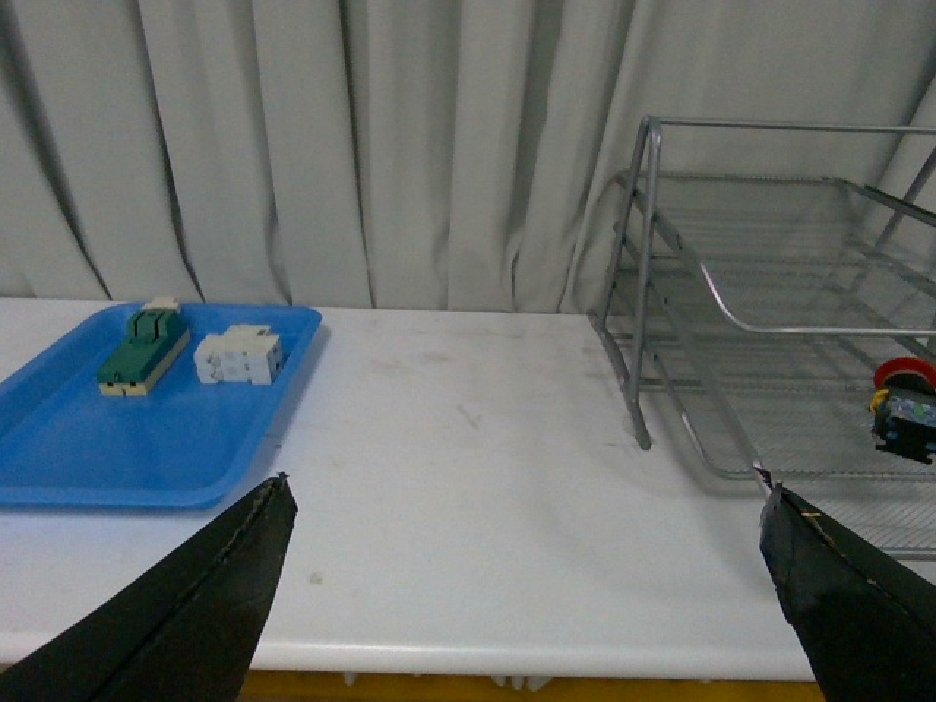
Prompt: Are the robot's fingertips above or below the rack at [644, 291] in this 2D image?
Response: Below.

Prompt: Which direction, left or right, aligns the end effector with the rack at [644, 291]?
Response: Right.

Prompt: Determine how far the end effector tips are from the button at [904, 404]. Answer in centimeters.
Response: 37.5 cm.

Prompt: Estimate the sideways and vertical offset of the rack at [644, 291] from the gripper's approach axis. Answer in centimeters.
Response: Right: 14.8 cm, down: 13.6 cm.

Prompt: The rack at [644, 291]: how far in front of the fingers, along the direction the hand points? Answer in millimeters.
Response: 397 mm.

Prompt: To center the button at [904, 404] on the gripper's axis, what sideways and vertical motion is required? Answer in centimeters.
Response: Right: 26.7 cm, down: 13.7 cm.

